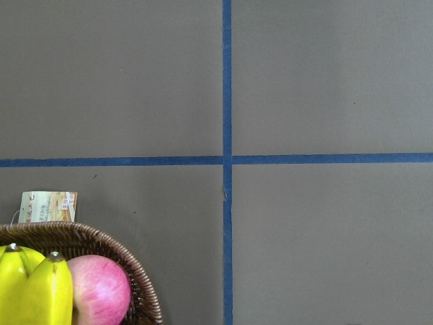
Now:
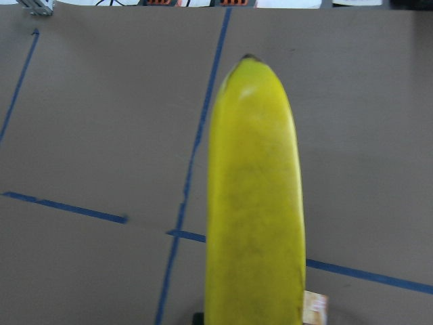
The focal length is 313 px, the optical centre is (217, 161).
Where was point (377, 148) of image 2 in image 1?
[129, 16]
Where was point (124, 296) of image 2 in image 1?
out of view
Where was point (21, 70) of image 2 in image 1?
out of view
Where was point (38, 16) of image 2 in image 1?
out of view
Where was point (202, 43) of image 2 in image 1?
out of view
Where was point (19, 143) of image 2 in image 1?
out of view
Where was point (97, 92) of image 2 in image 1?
out of view
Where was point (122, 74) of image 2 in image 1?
out of view
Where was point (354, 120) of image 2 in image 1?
out of view
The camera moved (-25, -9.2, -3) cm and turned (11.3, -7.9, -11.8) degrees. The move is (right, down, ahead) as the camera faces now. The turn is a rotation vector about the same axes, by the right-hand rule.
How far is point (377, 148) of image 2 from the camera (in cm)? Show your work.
Same point in image 1: (129, 16)
Lens distortion: small
With the camera's turn undone = (129, 16) rotated by (-11.3, 7.9, 11.8) degrees = (201, 78)
Disparity in x = 201 - 377 = -176 px
Pixels from centre = 201 - 217 = -16 px
Depth = (focal length * move right - pixels from centre * move ahead) / disparity = (313 * (-25) - (-16) * (-3)) / (-176) = (-7825 - 48) / (-176) = -7873 / (-176) = 44.7 cm
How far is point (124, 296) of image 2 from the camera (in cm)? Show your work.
Same point in image 1: out of view, so can't triangulate
Estimated depth: about 47.0 cm
